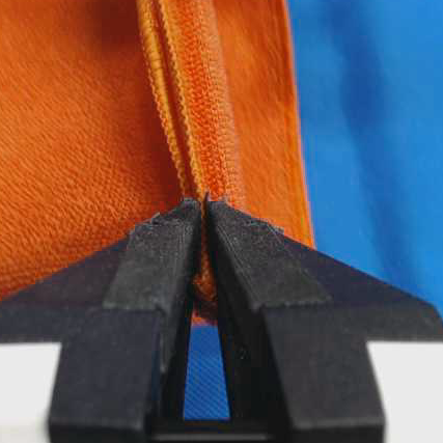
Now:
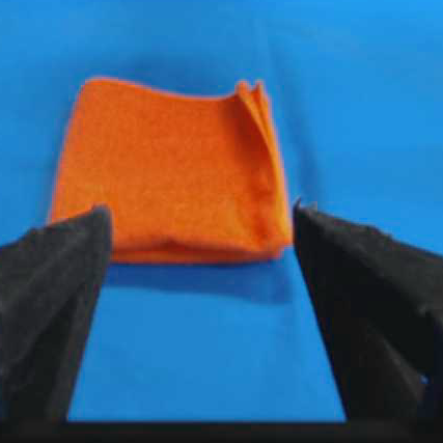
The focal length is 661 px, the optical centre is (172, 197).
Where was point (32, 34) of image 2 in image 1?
out of view
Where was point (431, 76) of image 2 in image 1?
out of view
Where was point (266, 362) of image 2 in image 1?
out of view
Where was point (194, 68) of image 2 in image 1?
out of view
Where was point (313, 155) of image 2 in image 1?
[375, 54]
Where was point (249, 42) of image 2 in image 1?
out of view
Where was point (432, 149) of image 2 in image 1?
out of view
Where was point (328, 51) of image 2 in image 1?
out of view
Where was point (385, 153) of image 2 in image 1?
out of view
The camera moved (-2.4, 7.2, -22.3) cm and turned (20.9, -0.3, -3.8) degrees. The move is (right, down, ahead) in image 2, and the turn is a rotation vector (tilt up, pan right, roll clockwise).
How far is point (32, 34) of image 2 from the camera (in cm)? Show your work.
Same point in image 1: out of view, so can't triangulate
Estimated depth ≈ 55.6 cm
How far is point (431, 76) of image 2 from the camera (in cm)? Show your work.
Same point in image 1: out of view, so can't triangulate
Estimated depth ≈ 53.1 cm
